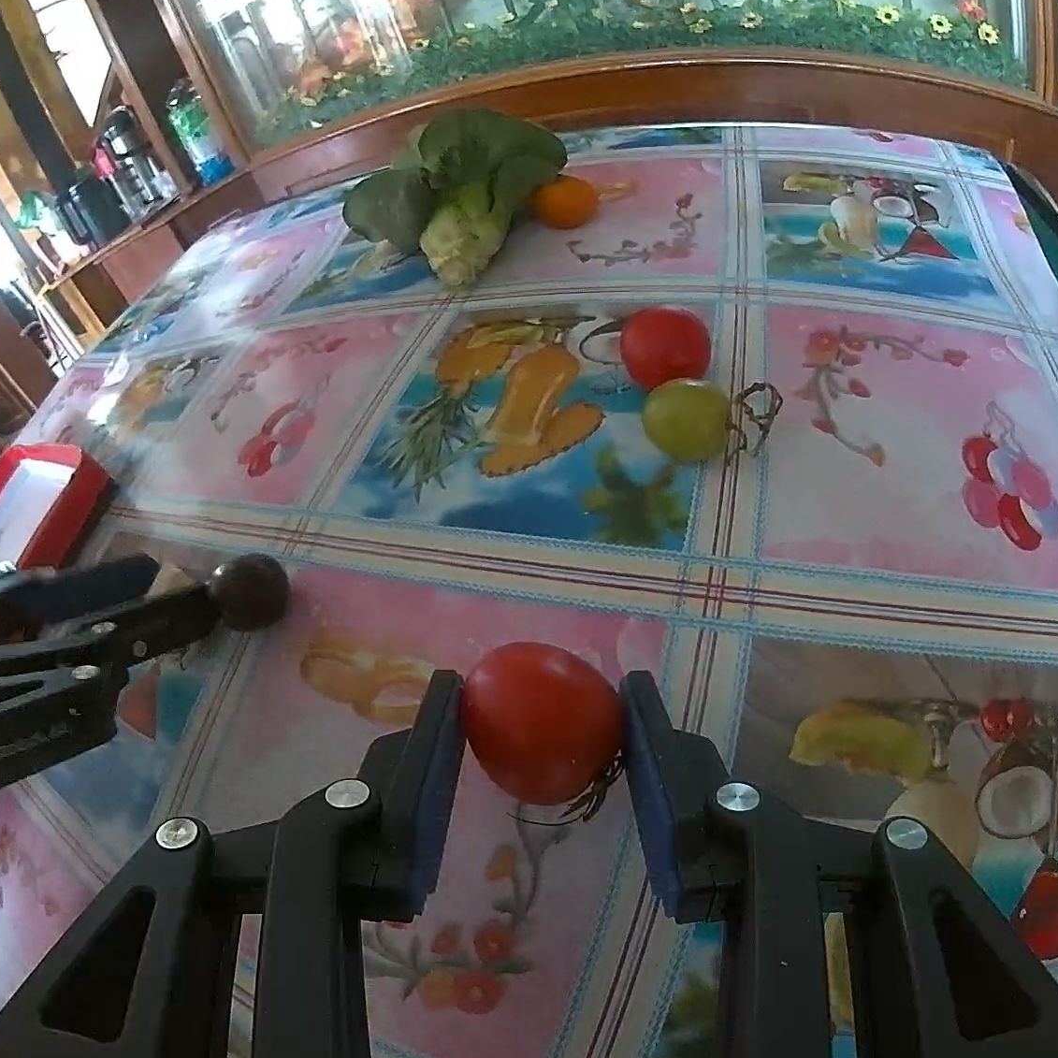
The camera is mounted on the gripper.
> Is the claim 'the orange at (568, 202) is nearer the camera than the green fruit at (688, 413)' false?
yes
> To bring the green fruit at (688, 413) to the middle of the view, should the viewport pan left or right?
right
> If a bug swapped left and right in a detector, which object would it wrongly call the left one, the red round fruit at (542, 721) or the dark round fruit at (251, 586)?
the red round fruit
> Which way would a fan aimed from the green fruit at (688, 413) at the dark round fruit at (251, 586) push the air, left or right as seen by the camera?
left
